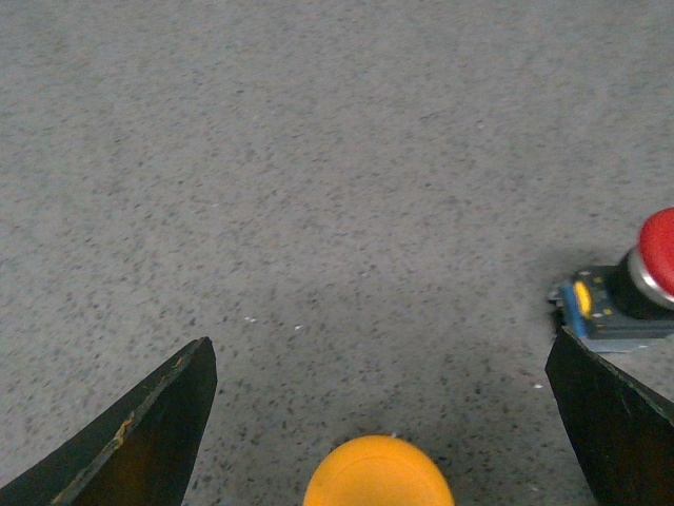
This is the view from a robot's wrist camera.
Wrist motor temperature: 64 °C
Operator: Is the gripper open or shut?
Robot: The gripper is open, with its two jaws apart.
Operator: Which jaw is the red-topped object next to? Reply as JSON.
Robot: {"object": "red-topped object", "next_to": "right jaw"}
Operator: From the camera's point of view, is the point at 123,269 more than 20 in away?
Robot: No
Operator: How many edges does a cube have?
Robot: A cube has 12 edges.
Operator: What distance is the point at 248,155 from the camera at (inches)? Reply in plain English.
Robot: The point at 248,155 is at a depth of 10 in.
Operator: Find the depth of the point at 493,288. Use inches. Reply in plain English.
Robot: The estimated depth of the point at 493,288 from the camera is 8 in.
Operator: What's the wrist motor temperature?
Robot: 64 °C
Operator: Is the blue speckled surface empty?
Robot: The surface is grey, not blue, and not empty.
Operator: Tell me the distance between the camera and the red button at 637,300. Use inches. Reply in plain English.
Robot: Along the camera's viewing axis, the red button at 637,300 is 6 in out.
